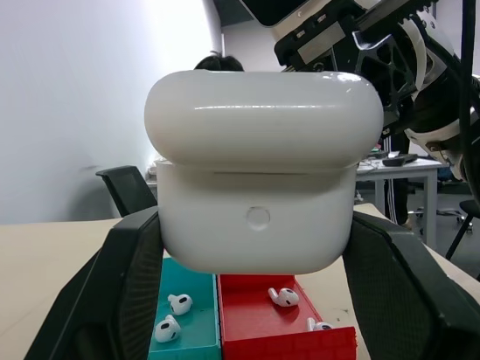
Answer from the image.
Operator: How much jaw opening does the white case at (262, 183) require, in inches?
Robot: Probably around 2.0 inches.
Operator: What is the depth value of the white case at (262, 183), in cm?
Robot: The camera is 8.3 centimeters from the white case at (262, 183).
